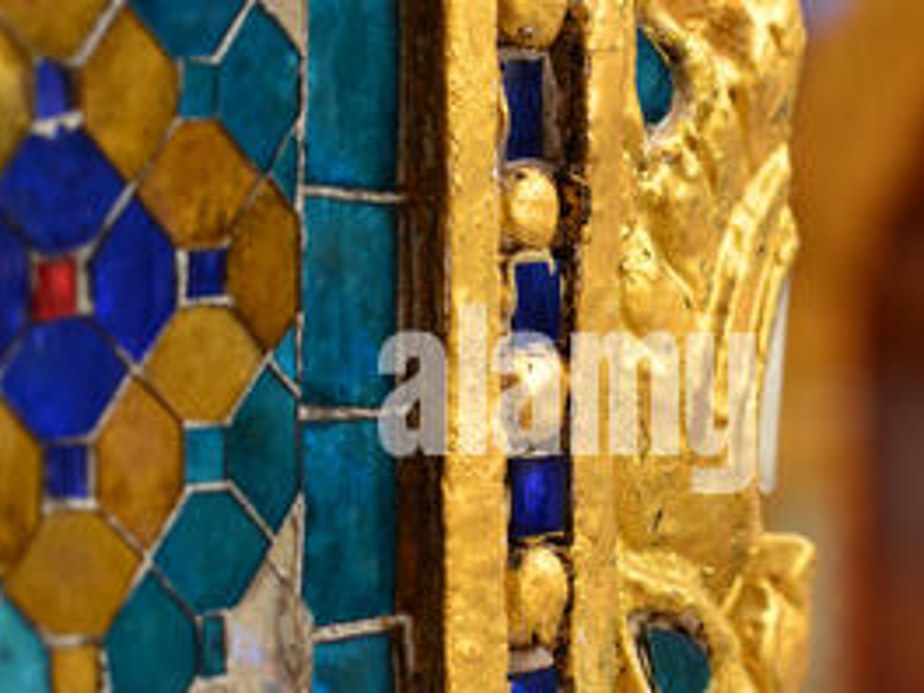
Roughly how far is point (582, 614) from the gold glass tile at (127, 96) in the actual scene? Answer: 140 mm
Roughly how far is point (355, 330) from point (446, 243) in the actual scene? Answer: 24 mm
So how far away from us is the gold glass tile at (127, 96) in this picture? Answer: 559 mm
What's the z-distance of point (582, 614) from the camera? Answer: 625 mm
